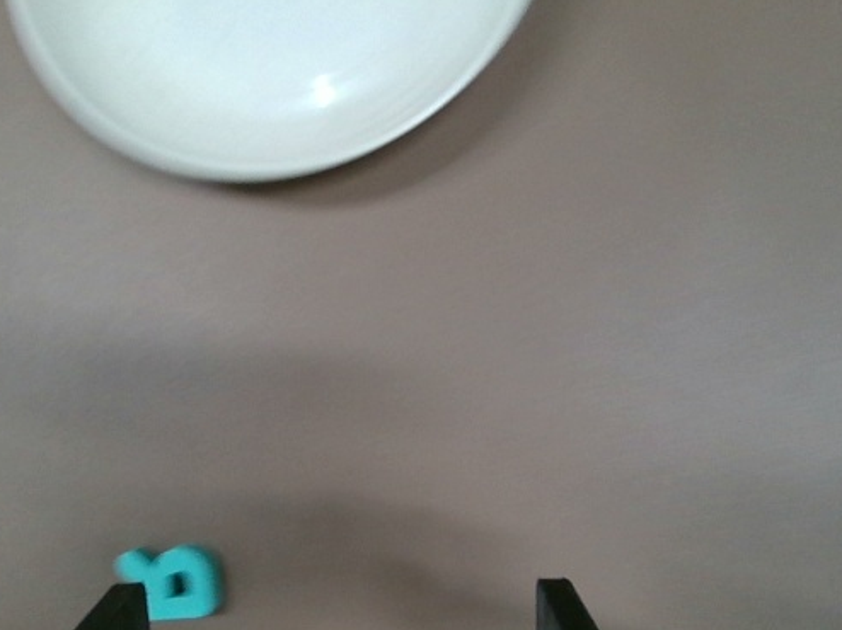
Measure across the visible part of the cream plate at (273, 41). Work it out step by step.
Physical size ≈ 16.7 cm
Edge pixels: (29, 61), (490, 61)
Apparent size = 490 - 29 = 461 px
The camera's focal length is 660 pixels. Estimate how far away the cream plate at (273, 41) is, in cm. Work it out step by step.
Depth = focal length × physical size / apparent size = 660 × 16.7 / 461 = 23.9 cm
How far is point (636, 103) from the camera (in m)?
0.24
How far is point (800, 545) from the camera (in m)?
0.22
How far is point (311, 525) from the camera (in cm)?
24.3
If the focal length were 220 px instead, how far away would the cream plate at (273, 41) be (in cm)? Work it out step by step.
Depth = focal length × physical size / apparent size = 220 × 16.7 / 461 = 8.0 cm
